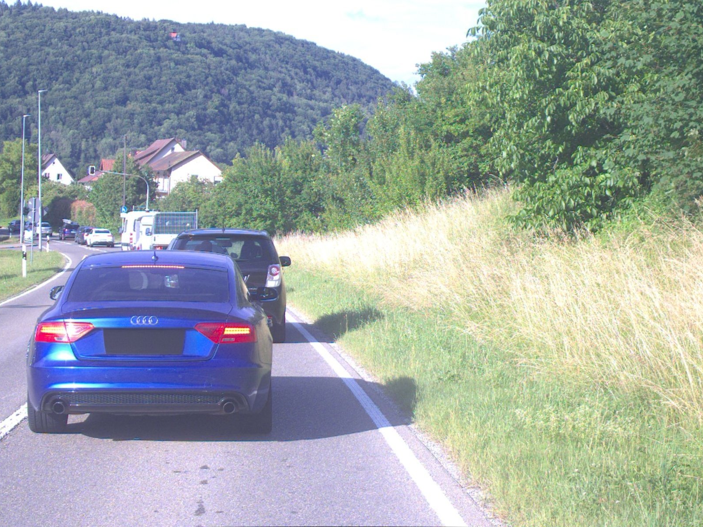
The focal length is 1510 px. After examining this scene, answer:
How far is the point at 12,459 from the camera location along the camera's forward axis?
10020mm

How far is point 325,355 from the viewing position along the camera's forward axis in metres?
19.2

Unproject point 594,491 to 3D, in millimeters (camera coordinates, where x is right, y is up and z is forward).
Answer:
(1295, -1207, 8055)

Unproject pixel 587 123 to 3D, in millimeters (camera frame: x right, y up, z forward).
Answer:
(4385, 2580, 27999)

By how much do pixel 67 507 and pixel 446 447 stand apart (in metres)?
3.58

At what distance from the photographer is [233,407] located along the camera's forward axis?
10.4m

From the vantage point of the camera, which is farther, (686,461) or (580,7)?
(580,7)

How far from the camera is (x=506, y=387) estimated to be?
13.3 m

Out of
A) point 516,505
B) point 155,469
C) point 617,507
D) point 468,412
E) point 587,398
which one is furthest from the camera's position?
point 587,398

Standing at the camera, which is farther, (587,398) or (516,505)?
(587,398)

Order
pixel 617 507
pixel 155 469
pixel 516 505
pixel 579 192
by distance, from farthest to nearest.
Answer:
pixel 579 192 → pixel 155 469 → pixel 516 505 → pixel 617 507

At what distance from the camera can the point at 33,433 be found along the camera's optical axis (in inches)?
437

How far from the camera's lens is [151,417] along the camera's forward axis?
10.3 metres

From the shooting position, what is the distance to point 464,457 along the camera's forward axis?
33.7 feet

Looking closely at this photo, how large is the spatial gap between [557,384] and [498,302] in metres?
8.96

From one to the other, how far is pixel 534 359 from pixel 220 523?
9260mm

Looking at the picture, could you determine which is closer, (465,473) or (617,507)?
(617,507)

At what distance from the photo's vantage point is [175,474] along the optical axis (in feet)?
31.4

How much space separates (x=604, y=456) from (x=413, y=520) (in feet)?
5.82

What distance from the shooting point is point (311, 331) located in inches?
933

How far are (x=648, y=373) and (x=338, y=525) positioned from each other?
5822 millimetres

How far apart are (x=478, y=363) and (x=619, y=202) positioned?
49.7 feet

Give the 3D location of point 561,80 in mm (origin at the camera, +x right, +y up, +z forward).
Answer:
(4247, 3664, 30437)
